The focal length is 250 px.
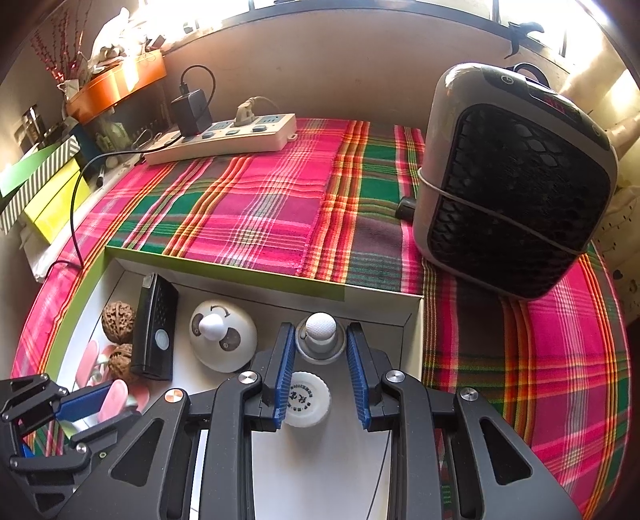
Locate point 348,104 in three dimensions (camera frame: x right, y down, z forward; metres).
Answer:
(0.052, -0.281, 0.353)

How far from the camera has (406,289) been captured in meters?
0.149

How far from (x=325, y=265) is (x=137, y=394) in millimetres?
152

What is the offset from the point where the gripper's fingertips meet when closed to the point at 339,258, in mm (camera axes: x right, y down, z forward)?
(13, -43, 39)

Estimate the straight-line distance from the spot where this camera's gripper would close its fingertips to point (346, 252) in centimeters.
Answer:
6.6

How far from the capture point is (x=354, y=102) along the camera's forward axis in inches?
13.68

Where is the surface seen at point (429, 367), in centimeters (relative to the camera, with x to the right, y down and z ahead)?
(6.2, 5.5, 11.9)

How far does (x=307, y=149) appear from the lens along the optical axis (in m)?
0.267

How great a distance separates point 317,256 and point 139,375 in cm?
14.1

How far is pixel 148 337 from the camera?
0.367ft

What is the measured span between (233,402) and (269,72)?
1.595ft

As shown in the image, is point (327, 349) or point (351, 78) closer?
point (327, 349)

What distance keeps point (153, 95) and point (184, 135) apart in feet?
0.848

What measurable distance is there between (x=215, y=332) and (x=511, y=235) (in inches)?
6.45

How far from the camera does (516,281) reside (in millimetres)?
114

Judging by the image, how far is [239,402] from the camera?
65 mm

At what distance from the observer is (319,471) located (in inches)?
3.58

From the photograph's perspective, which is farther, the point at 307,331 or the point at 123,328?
the point at 123,328

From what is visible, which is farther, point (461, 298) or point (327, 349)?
point (461, 298)

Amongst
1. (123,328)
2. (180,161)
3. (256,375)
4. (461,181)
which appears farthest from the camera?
(180,161)

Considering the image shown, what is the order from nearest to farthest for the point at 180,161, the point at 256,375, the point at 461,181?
the point at 256,375 → the point at 461,181 → the point at 180,161

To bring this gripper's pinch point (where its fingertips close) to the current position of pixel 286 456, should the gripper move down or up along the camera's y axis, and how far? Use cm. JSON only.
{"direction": "down", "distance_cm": 5.8}

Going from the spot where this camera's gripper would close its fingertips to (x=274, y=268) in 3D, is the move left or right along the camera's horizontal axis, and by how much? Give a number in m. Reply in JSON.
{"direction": "left", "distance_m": 0.031}

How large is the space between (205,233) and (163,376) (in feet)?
0.405

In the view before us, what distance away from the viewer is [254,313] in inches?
5.66

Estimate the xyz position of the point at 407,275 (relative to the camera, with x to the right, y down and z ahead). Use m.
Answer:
(0.059, 0.004, 0.156)

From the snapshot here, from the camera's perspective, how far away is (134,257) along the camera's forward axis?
0.151 meters
